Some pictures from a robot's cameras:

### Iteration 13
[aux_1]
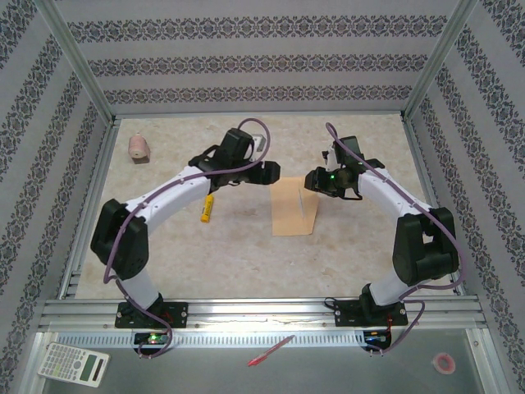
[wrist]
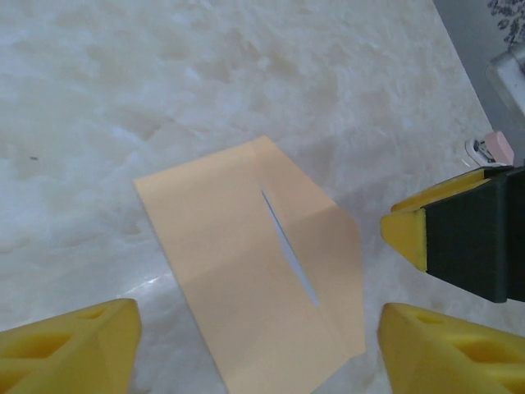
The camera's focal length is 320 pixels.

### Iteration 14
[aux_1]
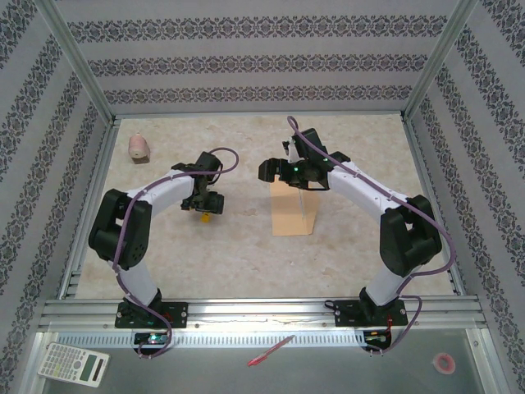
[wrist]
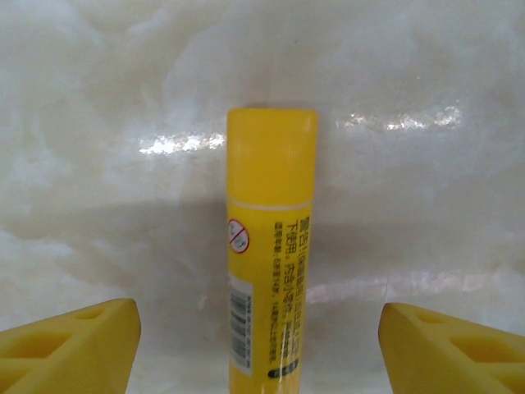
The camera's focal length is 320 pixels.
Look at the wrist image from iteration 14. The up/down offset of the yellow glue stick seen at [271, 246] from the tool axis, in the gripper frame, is 2.2 cm up.
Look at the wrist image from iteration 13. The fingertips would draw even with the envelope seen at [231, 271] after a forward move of 14.4 cm.
